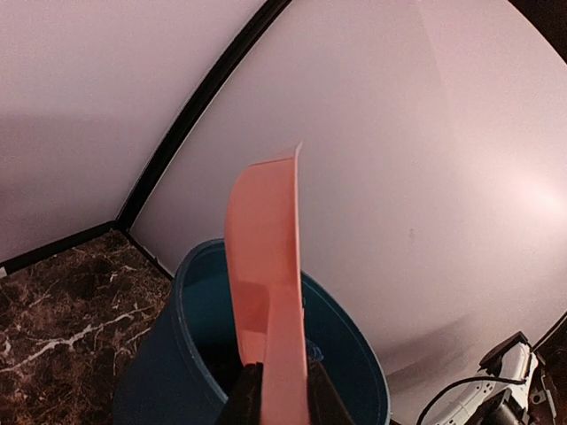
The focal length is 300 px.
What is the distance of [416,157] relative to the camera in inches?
20.93

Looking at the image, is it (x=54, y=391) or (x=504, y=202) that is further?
(x=504, y=202)

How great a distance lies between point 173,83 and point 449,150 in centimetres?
52.9

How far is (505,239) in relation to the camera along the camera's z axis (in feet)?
1.70

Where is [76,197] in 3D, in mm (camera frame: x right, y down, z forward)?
(-348, -29, 453)

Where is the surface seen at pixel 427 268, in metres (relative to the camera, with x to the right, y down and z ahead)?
(0.313, 0.114, 0.570)

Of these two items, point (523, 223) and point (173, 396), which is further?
point (523, 223)

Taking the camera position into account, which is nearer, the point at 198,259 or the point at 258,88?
the point at 198,259

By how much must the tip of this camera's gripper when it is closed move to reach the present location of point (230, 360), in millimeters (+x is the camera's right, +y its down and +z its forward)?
(-68, 160, 312)

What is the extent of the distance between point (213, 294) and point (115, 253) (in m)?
0.32

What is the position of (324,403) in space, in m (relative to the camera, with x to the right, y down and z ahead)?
(0.012, 0.047, 0.065)

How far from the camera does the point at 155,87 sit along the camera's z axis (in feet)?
1.47

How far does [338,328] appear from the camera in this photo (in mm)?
355

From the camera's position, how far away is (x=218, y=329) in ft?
1.29

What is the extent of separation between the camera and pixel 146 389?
0.21 m

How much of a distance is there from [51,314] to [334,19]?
2.331ft

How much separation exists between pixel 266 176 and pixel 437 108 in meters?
0.52

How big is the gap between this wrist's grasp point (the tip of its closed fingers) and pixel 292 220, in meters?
0.06

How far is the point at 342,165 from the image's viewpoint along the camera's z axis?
1.856 feet

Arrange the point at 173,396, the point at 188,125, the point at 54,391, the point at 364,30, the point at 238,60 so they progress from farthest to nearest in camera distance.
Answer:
the point at 188,125
the point at 238,60
the point at 364,30
the point at 54,391
the point at 173,396

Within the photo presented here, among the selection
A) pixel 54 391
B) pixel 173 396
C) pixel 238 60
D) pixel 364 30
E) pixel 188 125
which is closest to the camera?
pixel 173 396

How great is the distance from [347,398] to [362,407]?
0.098 feet

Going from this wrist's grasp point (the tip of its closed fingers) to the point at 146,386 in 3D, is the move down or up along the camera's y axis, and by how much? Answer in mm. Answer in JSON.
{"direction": "down", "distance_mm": 90}

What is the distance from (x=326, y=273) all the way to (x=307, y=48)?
1.494 feet

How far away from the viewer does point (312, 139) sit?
568 millimetres

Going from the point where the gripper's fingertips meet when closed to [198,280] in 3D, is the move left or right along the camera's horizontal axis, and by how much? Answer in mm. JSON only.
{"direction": "left", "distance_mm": 85}

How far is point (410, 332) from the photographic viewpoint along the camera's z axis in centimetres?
60.5
